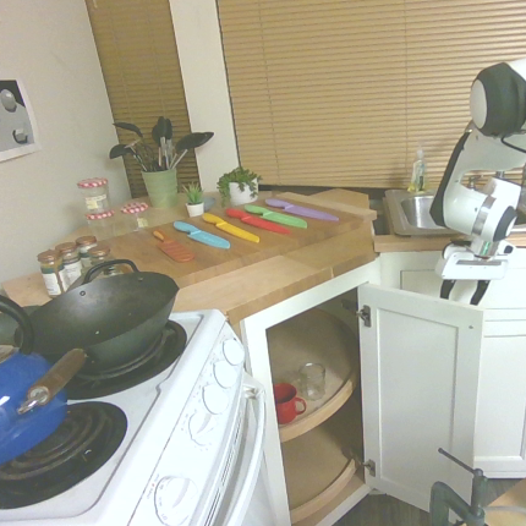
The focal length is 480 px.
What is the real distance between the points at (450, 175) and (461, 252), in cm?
23.4
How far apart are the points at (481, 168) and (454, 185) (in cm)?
9.3
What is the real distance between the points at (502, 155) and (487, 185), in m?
0.262
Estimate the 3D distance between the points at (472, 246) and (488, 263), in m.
0.082
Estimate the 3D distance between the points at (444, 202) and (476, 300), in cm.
33.1
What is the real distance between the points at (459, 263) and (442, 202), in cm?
18.6
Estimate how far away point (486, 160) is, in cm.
87.1
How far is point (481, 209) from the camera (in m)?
1.017
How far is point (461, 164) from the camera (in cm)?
92.6
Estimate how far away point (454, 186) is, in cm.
98.8
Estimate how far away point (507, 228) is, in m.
1.006
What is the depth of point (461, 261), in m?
1.147
